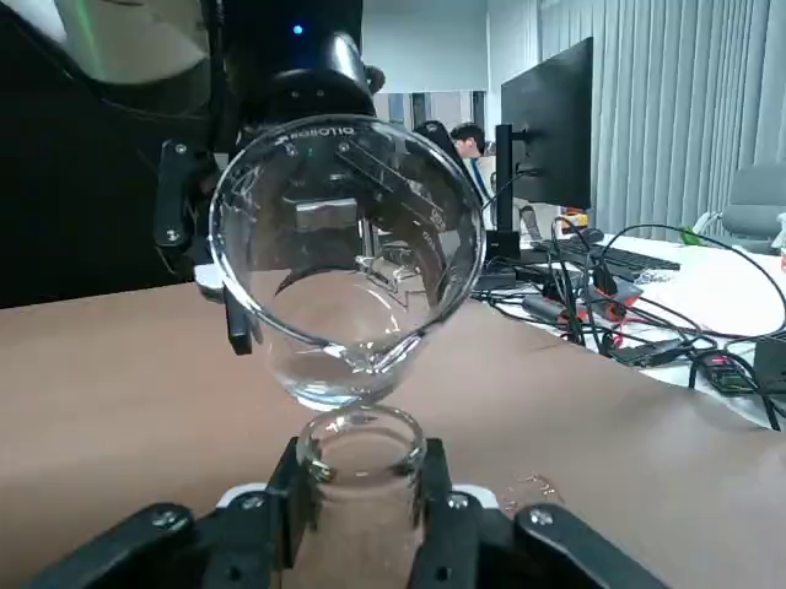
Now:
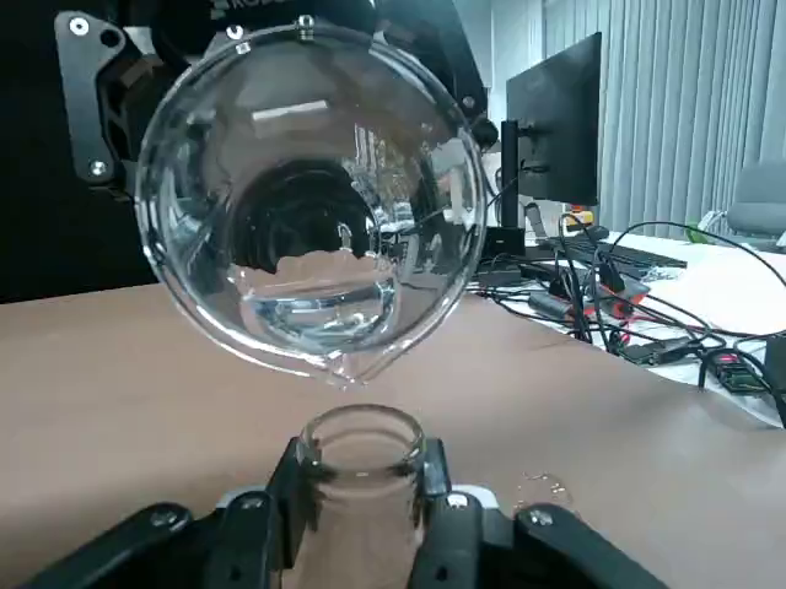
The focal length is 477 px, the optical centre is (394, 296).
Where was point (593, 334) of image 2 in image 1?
[586, 336]
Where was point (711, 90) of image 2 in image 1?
[705, 93]
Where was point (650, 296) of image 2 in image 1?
[642, 298]
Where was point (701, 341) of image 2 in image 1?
[693, 343]
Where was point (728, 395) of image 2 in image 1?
[718, 396]
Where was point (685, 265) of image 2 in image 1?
[679, 267]
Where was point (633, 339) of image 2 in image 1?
[625, 341]
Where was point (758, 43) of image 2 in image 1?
[751, 46]
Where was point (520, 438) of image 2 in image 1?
[511, 440]
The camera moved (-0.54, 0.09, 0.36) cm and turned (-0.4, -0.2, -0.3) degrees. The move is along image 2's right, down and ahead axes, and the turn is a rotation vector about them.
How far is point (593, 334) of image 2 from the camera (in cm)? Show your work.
Match in image 1: (586, 336)
Lens distortion: small
Without the rotation = (586, 336) rotated by (0.4, 0.2, 0.3) degrees = (588, 334)
Parallax in x = 588 - 593 = -5 px, too small to triangulate
Depth ≈ 64.0 cm
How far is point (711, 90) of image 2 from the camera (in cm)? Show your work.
Match in image 1: (705, 93)
Lens distortion: small
Without the rotation = (705, 93) rotated by (0.4, 0.2, 0.3) degrees = (709, 90)
Parallax in x = 709 - 711 = -2 px, too small to triangulate
Depth ≈ 340.7 cm
